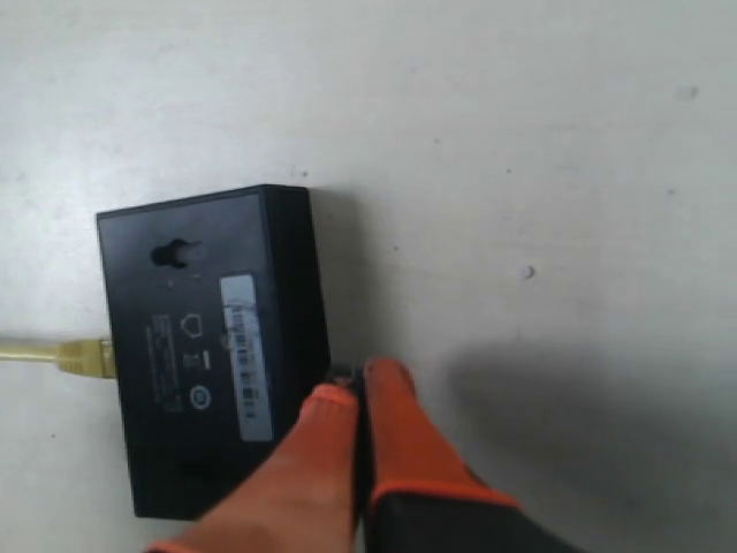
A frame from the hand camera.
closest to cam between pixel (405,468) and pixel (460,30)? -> The nearer one is pixel (405,468).
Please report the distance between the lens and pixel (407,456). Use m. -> About 0.081 meters.
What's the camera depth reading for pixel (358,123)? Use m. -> Roughly 0.146 meters from the viewpoint.
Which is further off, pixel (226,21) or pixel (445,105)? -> Pixel (226,21) is further away.
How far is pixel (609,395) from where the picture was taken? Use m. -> I'd say 0.129 meters.
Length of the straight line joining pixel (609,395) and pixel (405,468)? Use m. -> About 0.071 meters, straight-line.
